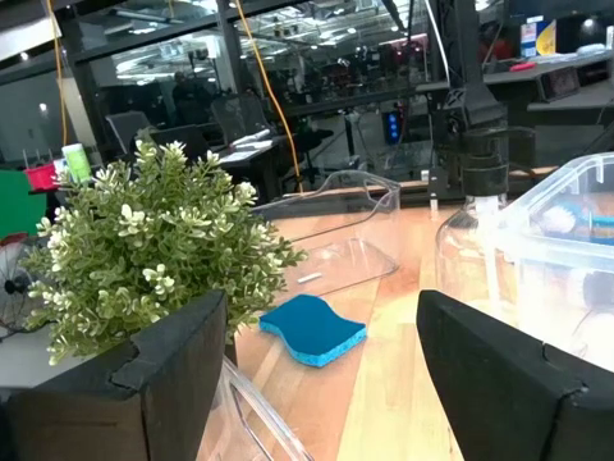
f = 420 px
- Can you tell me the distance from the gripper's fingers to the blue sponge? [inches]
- 12.2 inches.
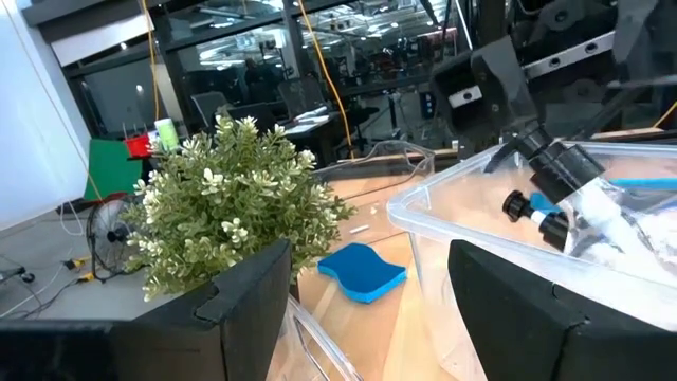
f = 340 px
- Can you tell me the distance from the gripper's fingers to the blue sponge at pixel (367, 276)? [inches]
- 12.2 inches.
